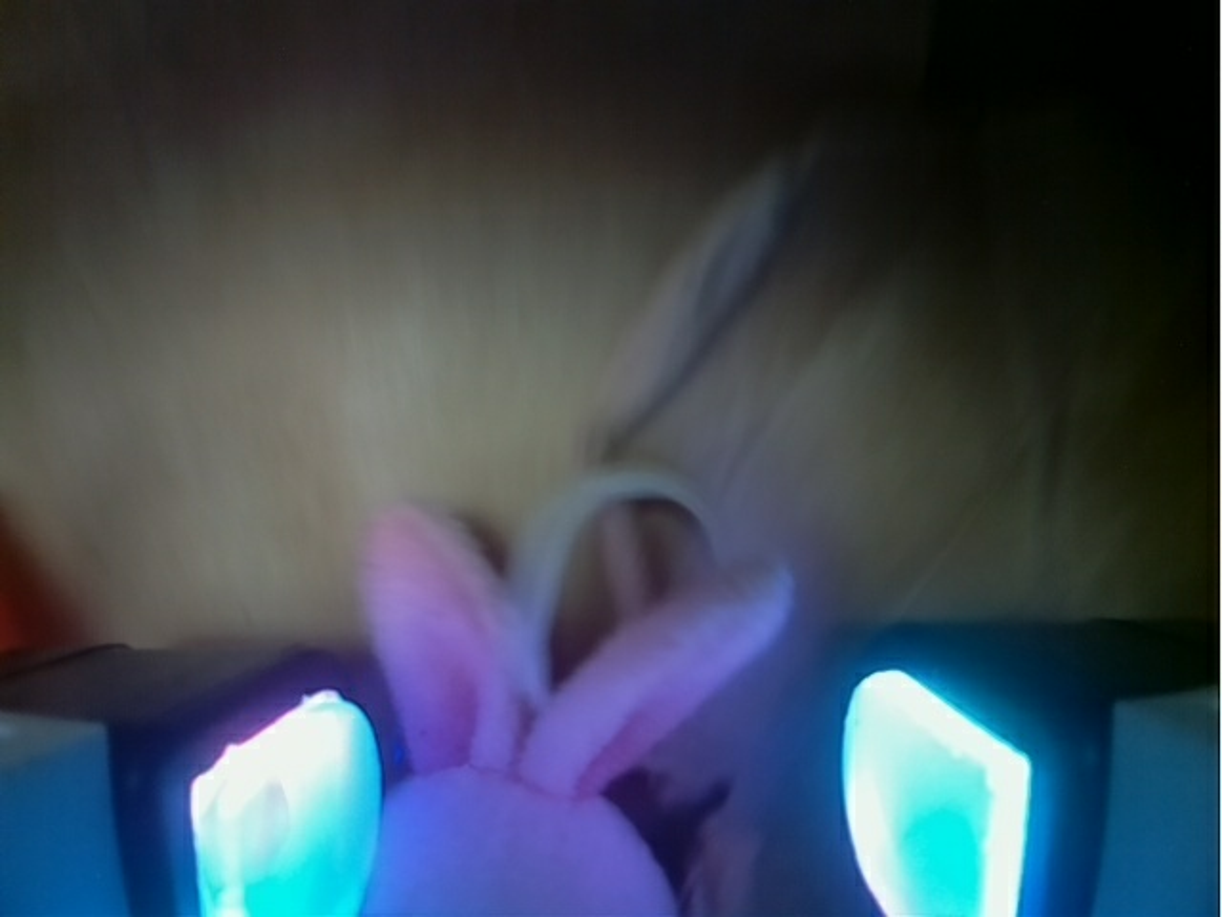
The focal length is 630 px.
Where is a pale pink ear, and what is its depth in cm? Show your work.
Pixel: (434, 602)
Endpoints: (412, 507), (471, 762)
Span in the image = sqrt((471 - 412)^2 + (762 - 507)^2) = 262 px
Real span ≈ 3.1 cm
Depth = focal length * real span / span in the image = 630 * 3.1 / 262 = 7.5 cm
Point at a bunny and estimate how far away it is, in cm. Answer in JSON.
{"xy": [520, 803], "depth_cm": 7.1}
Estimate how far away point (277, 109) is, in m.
0.068
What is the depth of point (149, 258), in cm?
6.8
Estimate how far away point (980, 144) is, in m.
0.067
